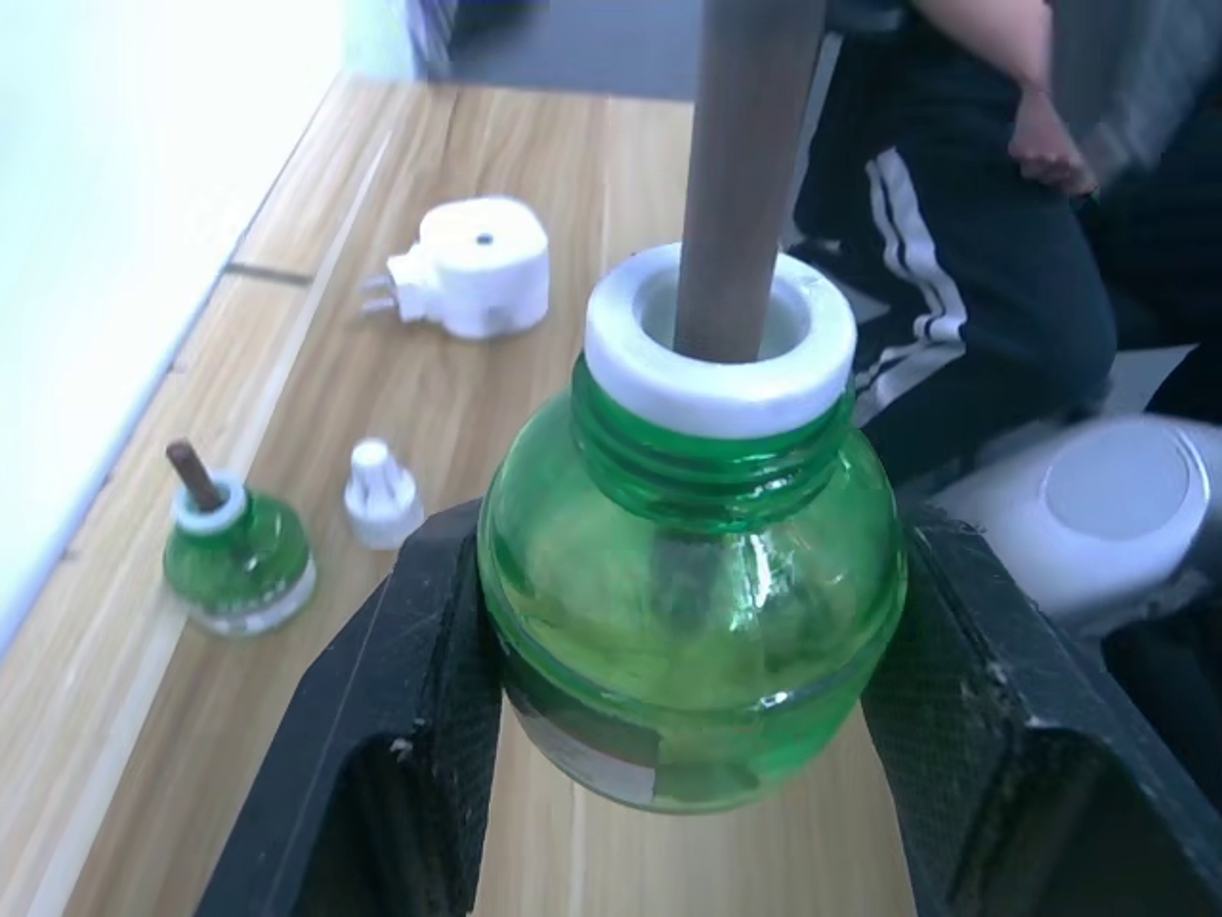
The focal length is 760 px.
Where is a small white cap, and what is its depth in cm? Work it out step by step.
Pixel: (382, 493)
Endpoints: (344, 507), (416, 480)
Span in pixels = sqrt((416 - 344)^2 + (507 - 480)^2) = 77 px
Real span ≈ 2.6 cm
Distance = focal length * real span / span in pixels = 760 * 2.6 / 77 = 25.7 cm
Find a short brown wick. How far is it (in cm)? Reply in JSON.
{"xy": [191, 474], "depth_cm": 20.7}
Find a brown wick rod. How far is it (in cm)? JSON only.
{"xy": [751, 153], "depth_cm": 5.5}
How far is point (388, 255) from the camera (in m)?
0.391
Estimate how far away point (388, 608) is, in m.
0.068
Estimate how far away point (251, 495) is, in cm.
22.9
